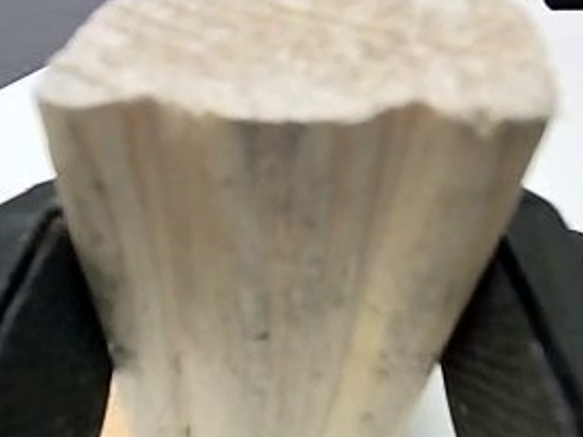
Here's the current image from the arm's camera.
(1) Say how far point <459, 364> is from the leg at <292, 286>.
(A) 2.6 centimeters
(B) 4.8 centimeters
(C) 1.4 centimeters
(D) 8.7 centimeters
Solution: (A)
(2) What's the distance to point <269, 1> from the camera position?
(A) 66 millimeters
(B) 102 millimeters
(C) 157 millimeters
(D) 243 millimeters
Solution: (A)
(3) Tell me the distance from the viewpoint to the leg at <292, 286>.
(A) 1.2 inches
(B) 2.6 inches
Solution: (B)
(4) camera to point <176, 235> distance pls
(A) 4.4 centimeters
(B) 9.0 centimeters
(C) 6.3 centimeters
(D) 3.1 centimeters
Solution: (C)
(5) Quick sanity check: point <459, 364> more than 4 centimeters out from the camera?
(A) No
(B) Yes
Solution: (B)
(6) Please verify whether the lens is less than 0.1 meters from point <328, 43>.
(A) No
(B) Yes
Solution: (B)
